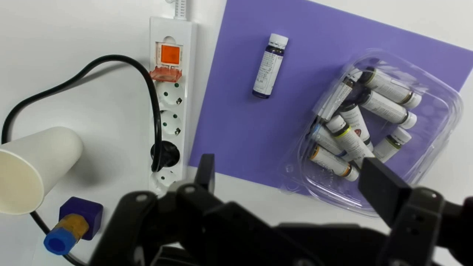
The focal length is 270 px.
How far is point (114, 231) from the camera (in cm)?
9.0
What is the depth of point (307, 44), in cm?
34.3
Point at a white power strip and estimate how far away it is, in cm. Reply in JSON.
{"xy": [172, 99], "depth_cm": 34.8}
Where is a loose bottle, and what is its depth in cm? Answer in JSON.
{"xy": [269, 68], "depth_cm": 33.4}
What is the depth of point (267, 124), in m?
0.383
